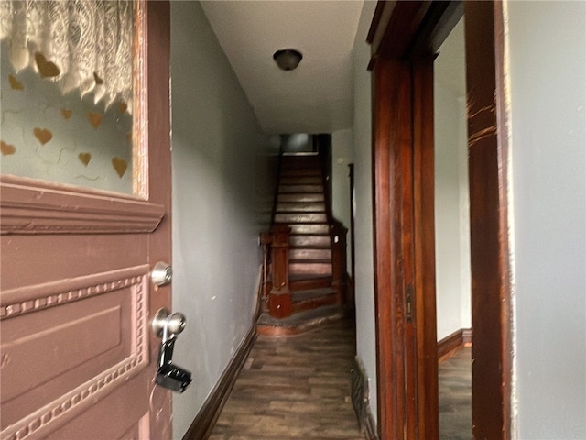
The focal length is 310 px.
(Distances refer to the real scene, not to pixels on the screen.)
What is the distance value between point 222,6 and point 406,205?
1.45 meters

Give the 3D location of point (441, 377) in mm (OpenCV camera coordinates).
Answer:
(1130, 1193, 2359)

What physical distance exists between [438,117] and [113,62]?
8.78ft

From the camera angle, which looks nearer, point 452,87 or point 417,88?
point 417,88

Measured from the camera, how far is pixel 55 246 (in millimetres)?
483

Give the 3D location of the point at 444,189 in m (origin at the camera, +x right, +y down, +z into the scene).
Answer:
(1.33, -0.27, 2.72)

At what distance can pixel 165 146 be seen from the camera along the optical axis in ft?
2.66

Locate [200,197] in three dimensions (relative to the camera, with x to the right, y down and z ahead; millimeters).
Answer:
(-503, -123, 1698)

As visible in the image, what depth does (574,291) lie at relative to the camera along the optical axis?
1.21ft

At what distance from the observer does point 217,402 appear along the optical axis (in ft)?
6.10

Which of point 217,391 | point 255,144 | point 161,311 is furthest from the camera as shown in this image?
point 255,144

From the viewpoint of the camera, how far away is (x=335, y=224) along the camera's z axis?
4.23m

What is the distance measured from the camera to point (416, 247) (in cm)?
134

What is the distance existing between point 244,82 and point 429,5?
1.90 m

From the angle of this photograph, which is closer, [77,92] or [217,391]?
[77,92]

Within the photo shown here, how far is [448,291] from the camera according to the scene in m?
2.80

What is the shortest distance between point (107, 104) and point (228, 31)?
1.52m

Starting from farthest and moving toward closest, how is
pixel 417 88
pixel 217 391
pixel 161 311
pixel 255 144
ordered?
pixel 255 144 > pixel 217 391 > pixel 417 88 > pixel 161 311

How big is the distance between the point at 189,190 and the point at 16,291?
116cm

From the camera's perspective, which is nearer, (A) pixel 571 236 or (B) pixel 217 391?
(A) pixel 571 236

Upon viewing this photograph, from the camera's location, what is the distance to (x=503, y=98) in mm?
468

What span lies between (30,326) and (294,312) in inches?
124

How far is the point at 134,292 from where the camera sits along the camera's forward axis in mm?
667
